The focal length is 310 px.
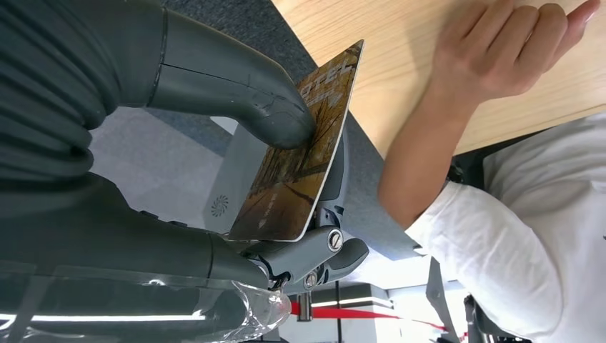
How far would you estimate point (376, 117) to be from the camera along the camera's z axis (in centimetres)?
42.2

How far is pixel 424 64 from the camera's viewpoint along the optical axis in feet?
1.14

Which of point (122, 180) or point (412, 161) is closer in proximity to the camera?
point (412, 161)

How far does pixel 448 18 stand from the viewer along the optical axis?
11.90 inches

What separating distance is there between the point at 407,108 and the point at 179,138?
1569mm

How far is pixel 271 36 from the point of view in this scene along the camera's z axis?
3.790 feet

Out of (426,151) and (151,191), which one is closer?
(426,151)

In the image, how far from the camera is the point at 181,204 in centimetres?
243.6

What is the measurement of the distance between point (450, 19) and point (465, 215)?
236 mm

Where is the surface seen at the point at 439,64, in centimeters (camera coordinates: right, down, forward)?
(13.9, -11.2, 30.9)

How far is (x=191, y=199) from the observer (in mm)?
2385

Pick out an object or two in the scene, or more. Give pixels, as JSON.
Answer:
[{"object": "room key card", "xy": [300, 156]}]

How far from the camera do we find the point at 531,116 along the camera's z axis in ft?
1.37

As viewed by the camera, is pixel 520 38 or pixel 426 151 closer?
pixel 520 38

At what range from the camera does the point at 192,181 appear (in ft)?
7.05

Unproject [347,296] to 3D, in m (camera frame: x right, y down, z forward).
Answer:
(0.776, 2.070, 5.251)

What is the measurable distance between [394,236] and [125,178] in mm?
2512

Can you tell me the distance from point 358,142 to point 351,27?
1.49 meters
